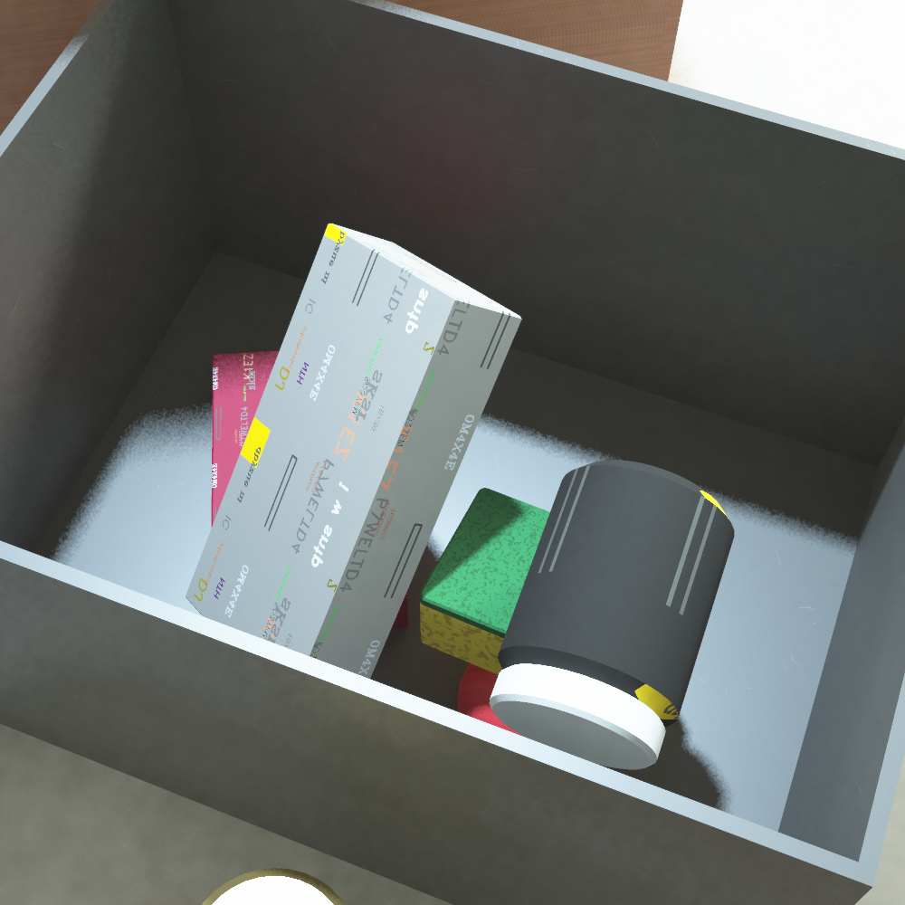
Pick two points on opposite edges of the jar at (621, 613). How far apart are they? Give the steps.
Physical span ≈ 7.1 cm
Edges: (525, 578), (700, 642)
Span in pixels = sqrt((700 - 525)^2 + (642 - 578)^2) = 186 px
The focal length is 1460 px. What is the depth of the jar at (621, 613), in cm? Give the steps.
Distance = focal length * physical span / span in pixels = 1460 * 7.1 / 186 = 55.7 cm
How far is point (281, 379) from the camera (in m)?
0.631
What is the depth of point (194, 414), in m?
0.783
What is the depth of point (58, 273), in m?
0.668
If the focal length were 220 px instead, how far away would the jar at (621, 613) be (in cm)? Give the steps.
Distance = focal length * physical span / span in pixels = 220 * 7.1 / 186 = 8.4 cm
